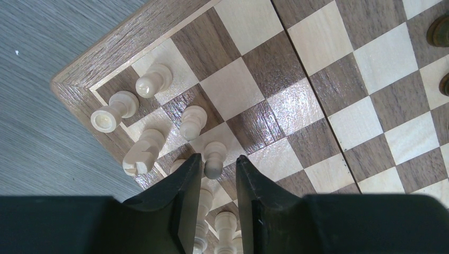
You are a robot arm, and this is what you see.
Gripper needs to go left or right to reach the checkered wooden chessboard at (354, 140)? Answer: right
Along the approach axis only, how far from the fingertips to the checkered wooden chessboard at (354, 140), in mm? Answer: about 12 millimeters
